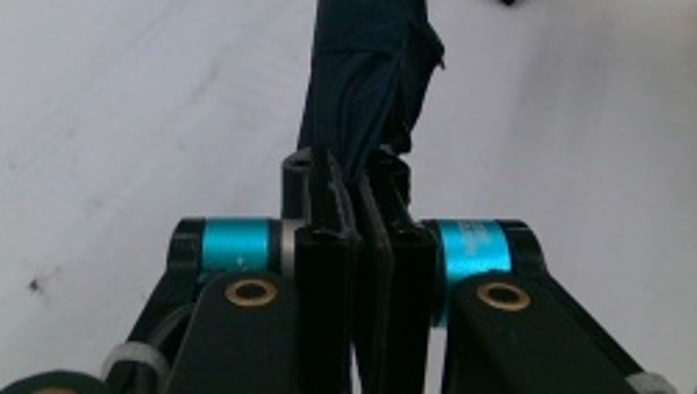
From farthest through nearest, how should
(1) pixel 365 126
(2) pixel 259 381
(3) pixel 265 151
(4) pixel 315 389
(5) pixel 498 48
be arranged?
1. (5) pixel 498 48
2. (3) pixel 265 151
3. (1) pixel 365 126
4. (4) pixel 315 389
5. (2) pixel 259 381

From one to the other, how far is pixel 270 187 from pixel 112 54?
4.36 inches

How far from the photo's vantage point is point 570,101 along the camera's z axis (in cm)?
35.0

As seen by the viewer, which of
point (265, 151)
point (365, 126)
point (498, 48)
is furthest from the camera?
point (498, 48)

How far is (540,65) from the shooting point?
14.36 inches

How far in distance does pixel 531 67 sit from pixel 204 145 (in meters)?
0.201

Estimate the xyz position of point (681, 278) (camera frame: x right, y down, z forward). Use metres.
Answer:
(0.148, 0.036, 0.288)

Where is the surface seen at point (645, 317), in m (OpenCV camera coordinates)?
(0.123, 0.050, 0.269)

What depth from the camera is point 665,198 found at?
0.318 metres

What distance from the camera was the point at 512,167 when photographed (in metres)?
0.305

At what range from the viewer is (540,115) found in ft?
1.101

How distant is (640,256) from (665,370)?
55 mm

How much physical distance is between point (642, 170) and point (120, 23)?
0.926 ft

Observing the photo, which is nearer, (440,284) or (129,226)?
(440,284)

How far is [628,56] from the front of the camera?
392 mm

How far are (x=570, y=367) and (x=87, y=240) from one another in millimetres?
207

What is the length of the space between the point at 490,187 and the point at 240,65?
0.452 ft

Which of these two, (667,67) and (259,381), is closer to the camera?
(259,381)

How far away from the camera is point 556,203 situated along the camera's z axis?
0.977 feet

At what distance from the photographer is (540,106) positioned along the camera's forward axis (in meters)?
0.340

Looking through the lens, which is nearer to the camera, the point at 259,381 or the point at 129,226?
the point at 259,381

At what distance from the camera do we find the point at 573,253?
28.1 centimetres

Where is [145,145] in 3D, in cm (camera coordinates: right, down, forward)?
(-9.0, -2.3, 25.9)
